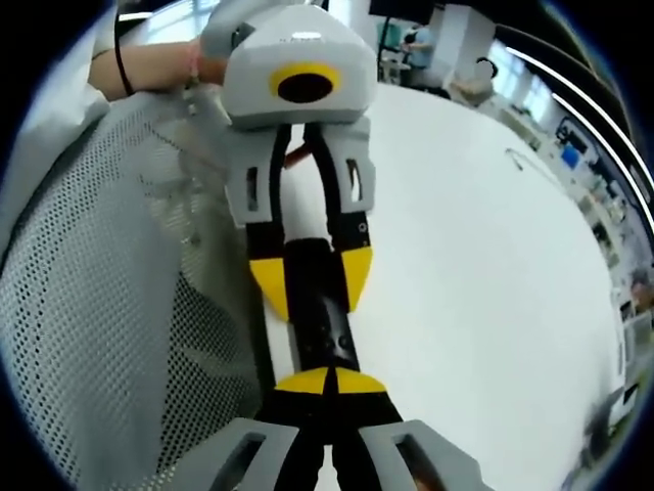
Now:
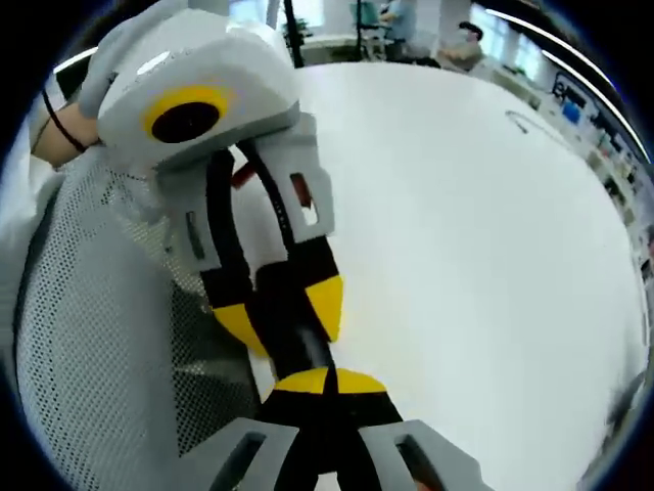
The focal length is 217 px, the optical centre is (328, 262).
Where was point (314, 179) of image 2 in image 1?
[363, 167]
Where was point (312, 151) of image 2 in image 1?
[365, 146]
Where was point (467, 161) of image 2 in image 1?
[466, 186]
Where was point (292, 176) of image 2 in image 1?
[348, 160]
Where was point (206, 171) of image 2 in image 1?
[275, 138]
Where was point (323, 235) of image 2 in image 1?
[363, 211]
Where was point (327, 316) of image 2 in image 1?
[353, 283]
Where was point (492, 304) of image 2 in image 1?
[479, 303]
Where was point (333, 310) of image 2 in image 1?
[360, 278]
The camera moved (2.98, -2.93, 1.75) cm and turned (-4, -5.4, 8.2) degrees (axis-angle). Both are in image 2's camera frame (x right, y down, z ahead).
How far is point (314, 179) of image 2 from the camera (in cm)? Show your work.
Same point in image 1: (363, 167)
Lens distortion: too large to triangulate
Estimated depth ~ 9.7 cm
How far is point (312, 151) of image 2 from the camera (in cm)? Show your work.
Same point in image 1: (365, 146)
Lens distortion: too large to triangulate
Estimated depth ~ 9.2 cm
